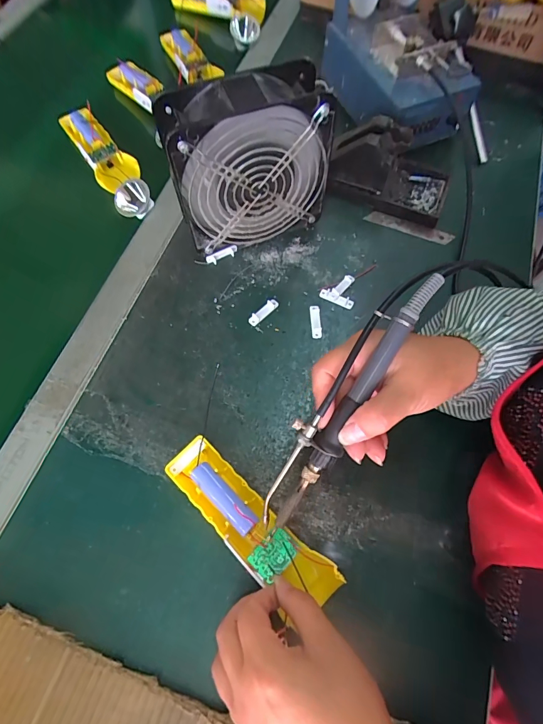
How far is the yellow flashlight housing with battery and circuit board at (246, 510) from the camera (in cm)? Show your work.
Opposite edges: (175, 455), (325, 602)
Actual size ≈ 16.3 cm
Size in pixels = √((325 - 175)² + (602 - 455)²) = 210 px
Focal length ≈ 370 px
Depth = focal length · actual size / size in pixels = 370 · 16.3 / 210 = 28.7 cm
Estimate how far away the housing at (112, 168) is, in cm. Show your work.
Opposite edges: (73, 110), (143, 219)
Actual size ≈ 16.2 cm
Size in pixels = √((143 - 73)² + (219 - 110)²) = 130 px
Depth = focal length · actual size / size in pixels = 370 · 16.2 / 130 = 46.1 cm
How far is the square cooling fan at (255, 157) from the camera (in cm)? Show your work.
Opposite edges: (161, 146), (335, 101)
Actual size ≈ 17.8 cm
Size in pixels = √((335 - 161)² + (146 - 101)²) = 180 px
Depth = focal length · actual size / size in pixels = 370 · 17.8 / 180 = 36.6 cm
